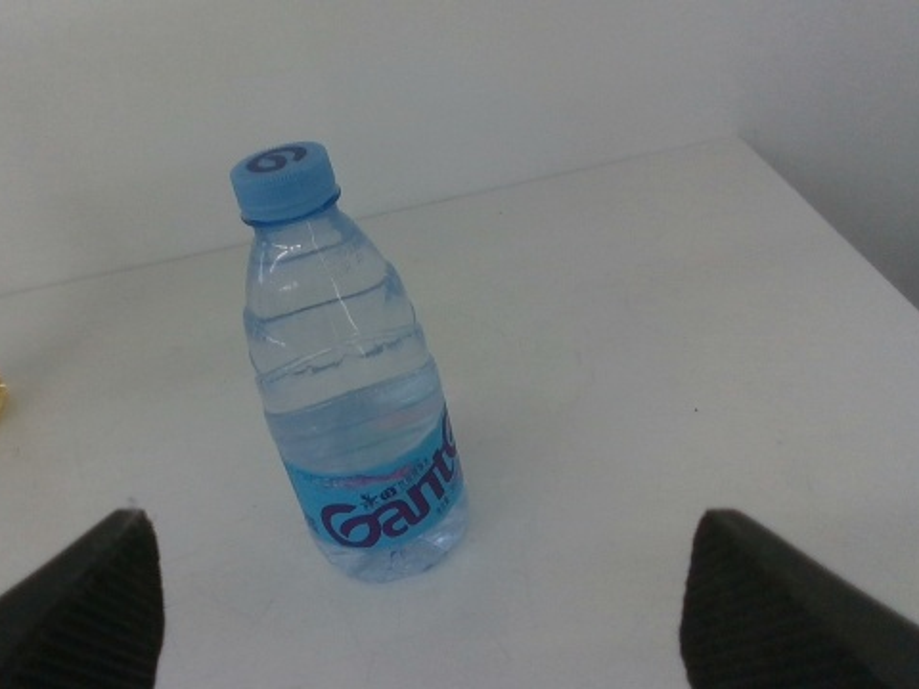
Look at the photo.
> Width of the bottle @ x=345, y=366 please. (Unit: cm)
6.0 centimetres.
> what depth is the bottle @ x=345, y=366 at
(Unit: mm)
284 millimetres.
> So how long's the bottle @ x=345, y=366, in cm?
16.1 centimetres.
